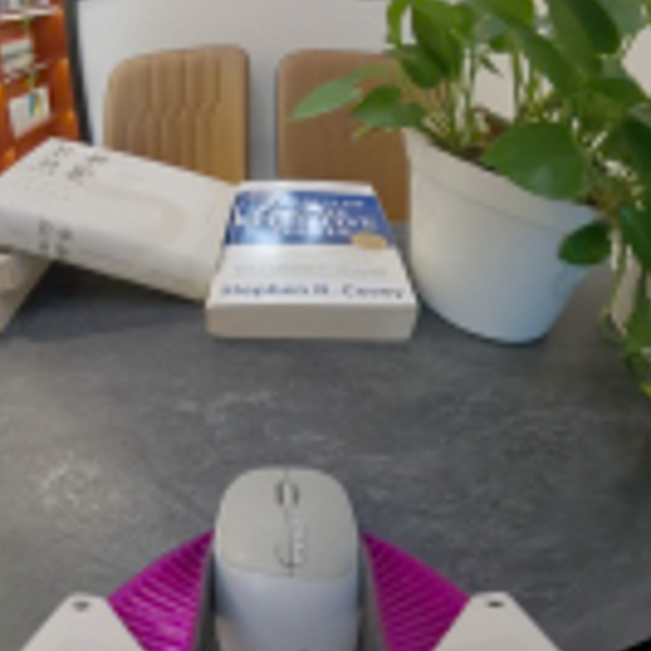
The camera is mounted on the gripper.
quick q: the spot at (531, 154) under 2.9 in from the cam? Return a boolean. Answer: False
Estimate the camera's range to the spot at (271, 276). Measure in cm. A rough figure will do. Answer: 30 cm
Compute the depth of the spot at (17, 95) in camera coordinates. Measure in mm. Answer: 1782 mm
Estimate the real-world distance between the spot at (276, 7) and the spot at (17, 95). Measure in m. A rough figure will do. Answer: 1.96 m
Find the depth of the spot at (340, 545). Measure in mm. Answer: 121 mm
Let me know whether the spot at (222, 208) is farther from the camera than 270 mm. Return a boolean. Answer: True
